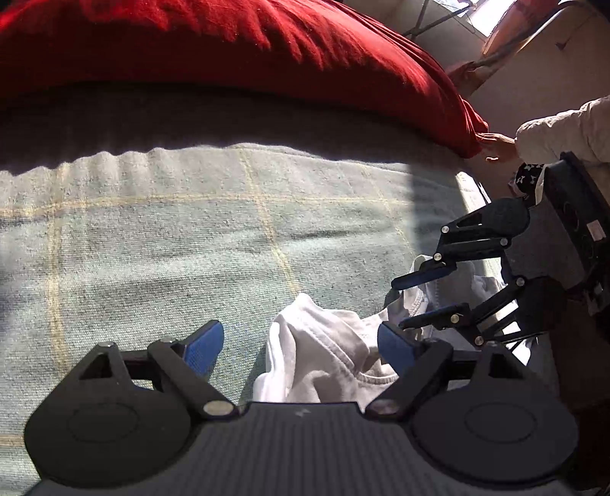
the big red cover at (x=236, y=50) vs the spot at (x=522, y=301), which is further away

I think the big red cover at (x=236, y=50).

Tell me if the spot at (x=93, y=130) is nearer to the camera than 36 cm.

yep

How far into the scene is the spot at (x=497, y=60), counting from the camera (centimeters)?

That's 113.7 cm.

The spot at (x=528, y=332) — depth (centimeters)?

That's 15.6 cm.

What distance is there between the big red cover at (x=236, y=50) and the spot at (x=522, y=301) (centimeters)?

Roughly 34.4 cm in a straight line.

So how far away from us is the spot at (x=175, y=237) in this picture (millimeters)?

Approximately 175 mm.

